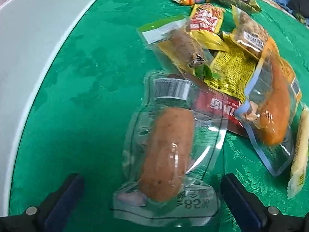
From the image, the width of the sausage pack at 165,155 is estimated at 7.2 centimeters.
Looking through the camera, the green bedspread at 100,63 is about 16.1 centimeters away.
